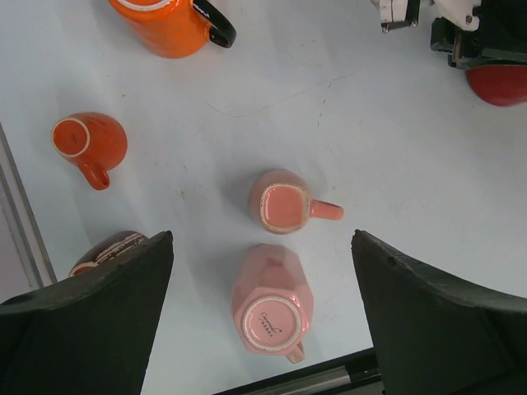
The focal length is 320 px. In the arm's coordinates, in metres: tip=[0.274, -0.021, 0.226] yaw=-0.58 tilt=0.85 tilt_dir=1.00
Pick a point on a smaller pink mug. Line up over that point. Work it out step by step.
Smaller pink mug: pixel (282, 203)
Spot straight below the gripper: (266, 215)
Error right in the picture ≈ 0.014 m
Error up in the picture ≈ 0.010 m
Picture right, in the arm's axes = (cos(yaw), sin(yaw)) = (cos(-0.58), sin(-0.58)) = (0.836, -0.548)
Picture up, in the arm's axes = (-sin(yaw), cos(yaw)) = (0.548, 0.836)
Move = error right × picture right + error up × picture up = 0.014 × (0.836, -0.548) + 0.010 × (0.548, 0.836) = (0.017, 0.001) m
Target = tip + move = (0.274, -0.021) + (0.017, 0.001) = (0.291, -0.020) m
Distance to move = √(0.017² + 0.001²) = 0.017 m
Lined up already (within 0.02 m)? 0.017 < 0.02, so yes
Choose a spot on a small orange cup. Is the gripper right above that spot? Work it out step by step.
Small orange cup: pixel (89, 141)
Spot straight below the gripper: (266, 215)
Error right in the picture ≈ -0.170 m
Error up in the picture ≈ 0.069 m
Picture right, in the arm's axes = (cos(yaw), sin(yaw)) = (cos(-0.58), sin(-0.58)) = (0.836, -0.548)
Picture up, in the arm's axes = (-sin(yaw), cos(yaw)) = (0.548, 0.836)
Move = error right × picture right + error up × picture up = -0.170 × (0.836, -0.548) + 0.069 × (0.548, 0.836) = (-0.104, 0.151) m
Target = tip + move = (0.274, -0.021) + (-0.104, 0.151) = (0.170, 0.130) m
Distance to move = √((-0.104)² + 0.151²) = 0.183 m
Lined up (within 0.02 m)? 0.183 ≥ 0.02, so no
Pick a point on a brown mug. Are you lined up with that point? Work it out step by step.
Brown mug: pixel (103, 251)
Spot straight below the gripper: (266, 215)
Error right in the picture ≈ -0.155 m
Error up in the picture ≈ -0.035 m
Picture right, in the arm's axes = (cos(yaw), sin(yaw)) = (cos(-0.58), sin(-0.58)) = (0.836, -0.548)
Picture up, in the arm's axes = (-sin(yaw), cos(yaw)) = (0.548, 0.836)
Move = error right × picture right + error up × picture up = -0.155 × (0.836, -0.548) + (-0.035) × (0.548, 0.836) = (-0.149, 0.056) m
Target = tip + move = (0.274, -0.021) + (-0.149, 0.056) = (0.125, 0.035) m
Distance to move = √((-0.149)² + 0.056²) = 0.159 m
Lined up (within 0.02 m)? 0.159 ≥ 0.02, so no
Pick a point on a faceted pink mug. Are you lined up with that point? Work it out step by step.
Faceted pink mug: pixel (272, 309)
Spot straight below the gripper: (266, 215)
Error right in the picture ≈ 0.003 m
Error up in the picture ≈ -0.074 m
Picture right, in the arm's axes = (cos(yaw), sin(yaw)) = (cos(-0.58), sin(-0.58)) = (0.836, -0.548)
Picture up, in the arm's axes = (-sin(yaw), cos(yaw)) = (0.548, 0.836)
Move = error right × picture right + error up × picture up = 0.003 × (0.836, -0.548) + (-0.074) × (0.548, 0.836) = (-0.038, -0.064) m
Target = tip + move = (0.274, -0.021) + (-0.038, -0.064) = (0.236, -0.085) m
Distance to move = √((-0.038)² + (-0.064)²) = 0.074 m
Lined up (within 0.02 m)? 0.074 ≥ 0.02, so no
